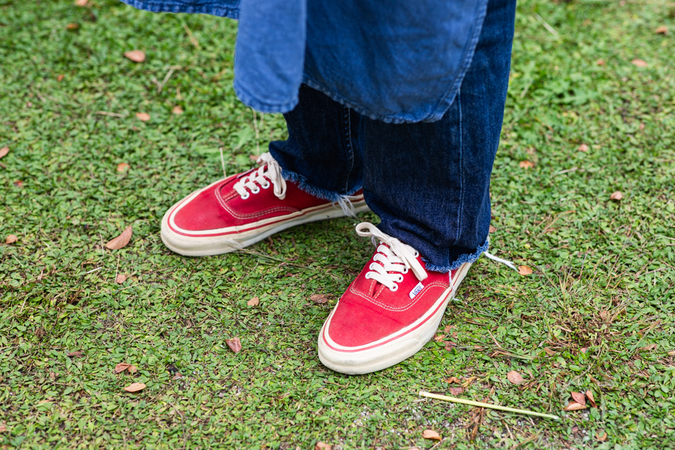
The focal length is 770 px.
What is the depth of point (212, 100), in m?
1.190
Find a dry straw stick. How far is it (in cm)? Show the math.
Position in the image: (486, 405)
Opposite edges: (420, 393), (559, 417)
Size in pixels = sqrt((559 - 420)^2 + (417 - 393)^2) = 141 px
Real size ≈ 15.0 cm
Depth = focal length * real size / size in pixels = 770 * 15.0 / 141 = 81.9 cm
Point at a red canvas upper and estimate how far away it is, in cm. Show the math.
Position in the image: (383, 306)
Opposite edges: (326, 330), (453, 275)
Size in pixels = sqrt((453 - 326)^2 + (330 - 275)^2) = 138 px
Real size ≈ 15.3 cm
Depth = focal length * real size / size in pixels = 770 * 15.3 / 138 = 85.4 cm
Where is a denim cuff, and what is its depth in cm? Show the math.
Position in the image: (459, 260)
Opposite edges: (427, 270), (489, 245)
Size in pixels = sqrt((489 - 427)^2 + (270 - 245)^2) = 67 px
Real size ≈ 7.5 cm
Depth = focal length * real size / size in pixels = 770 * 7.5 / 67 = 86.2 cm
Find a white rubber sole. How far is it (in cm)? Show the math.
Position in the image: (243, 236)
Opposite edges: (166, 244), (368, 210)
Size in pixels = sqrt((368 - 166)^2 + (244 - 210)^2) = 205 px
Real size ≈ 25.5 cm
Depth = focal length * real size / size in pixels = 770 * 25.5 / 205 = 95.8 cm
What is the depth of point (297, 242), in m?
0.993
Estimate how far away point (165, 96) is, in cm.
119.2
